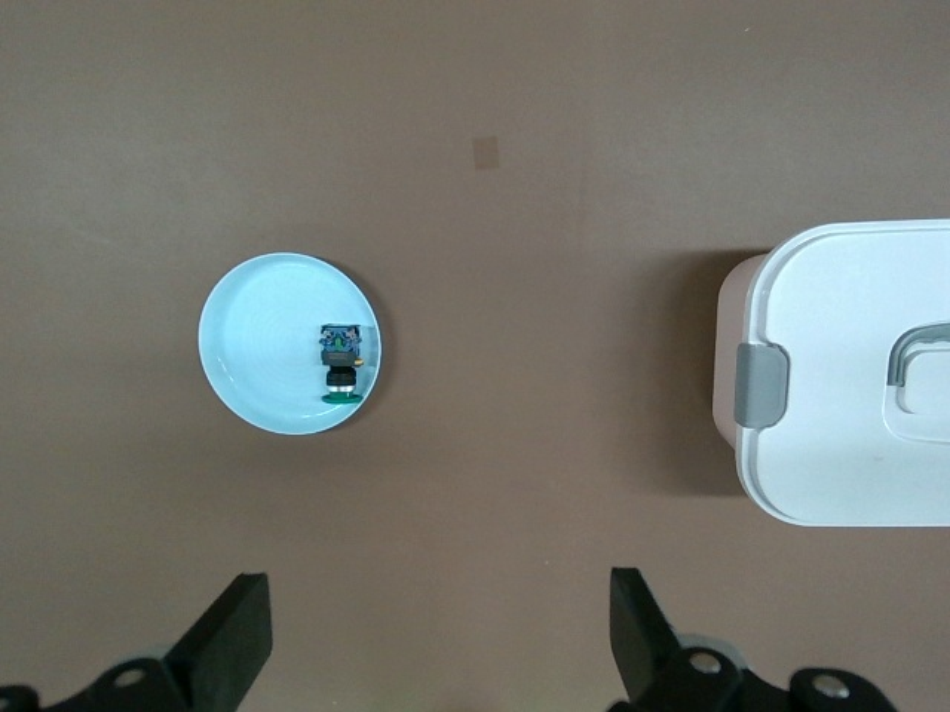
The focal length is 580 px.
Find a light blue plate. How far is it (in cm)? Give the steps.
Location: (264, 310)
Endpoints: (199, 344), (380, 344)
Apparent size = 380 − 199 = 181 px
True size ≈ 18.5 cm
Distance = focal length × true size / apparent size = 580 × 18.5 / 181 = 59.3 cm
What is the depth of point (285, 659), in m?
0.663
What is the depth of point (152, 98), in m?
0.552
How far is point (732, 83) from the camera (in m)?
0.536
